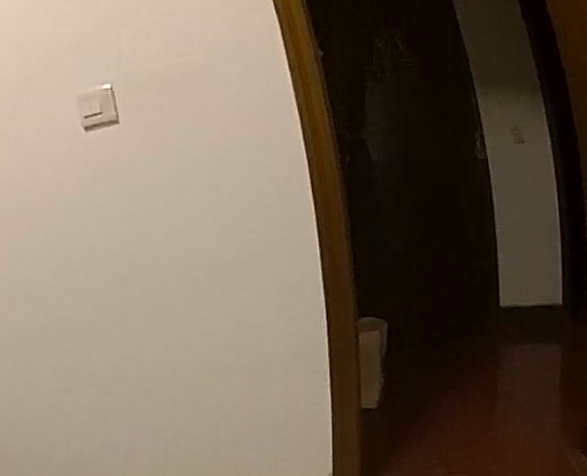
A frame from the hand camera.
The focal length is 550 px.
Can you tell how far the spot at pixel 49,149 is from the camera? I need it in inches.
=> 46.1 in
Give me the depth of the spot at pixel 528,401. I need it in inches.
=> 78.4 in
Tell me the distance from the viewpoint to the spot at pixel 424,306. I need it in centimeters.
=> 279.2 cm
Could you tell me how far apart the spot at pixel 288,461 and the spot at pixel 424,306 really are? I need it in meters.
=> 1.705 m
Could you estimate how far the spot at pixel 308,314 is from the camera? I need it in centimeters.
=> 121.9 cm
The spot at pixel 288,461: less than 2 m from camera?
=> Yes
